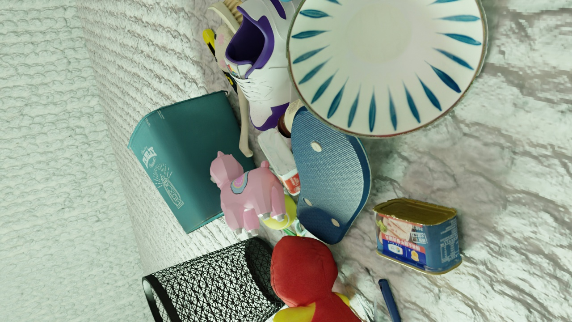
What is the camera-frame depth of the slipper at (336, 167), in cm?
55.8
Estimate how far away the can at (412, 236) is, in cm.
46.5
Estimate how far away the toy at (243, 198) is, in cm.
69.2
